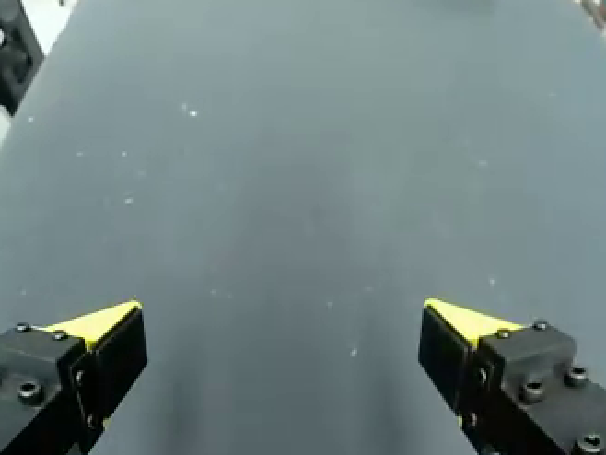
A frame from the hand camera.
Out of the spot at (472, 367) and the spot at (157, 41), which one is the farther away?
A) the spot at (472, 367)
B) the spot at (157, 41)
B) the spot at (157, 41)
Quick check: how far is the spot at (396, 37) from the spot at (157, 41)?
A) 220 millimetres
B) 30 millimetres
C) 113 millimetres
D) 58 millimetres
A) 220 millimetres
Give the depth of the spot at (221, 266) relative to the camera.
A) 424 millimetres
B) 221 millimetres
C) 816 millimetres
B) 221 millimetres
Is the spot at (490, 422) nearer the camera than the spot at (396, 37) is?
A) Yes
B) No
A) Yes
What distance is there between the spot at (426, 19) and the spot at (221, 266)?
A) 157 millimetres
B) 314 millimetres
B) 314 millimetres
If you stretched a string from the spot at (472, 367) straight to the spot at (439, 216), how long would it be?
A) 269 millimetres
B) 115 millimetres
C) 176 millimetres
C) 176 millimetres
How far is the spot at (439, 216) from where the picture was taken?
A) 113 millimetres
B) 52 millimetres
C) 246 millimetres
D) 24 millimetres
C) 246 millimetres
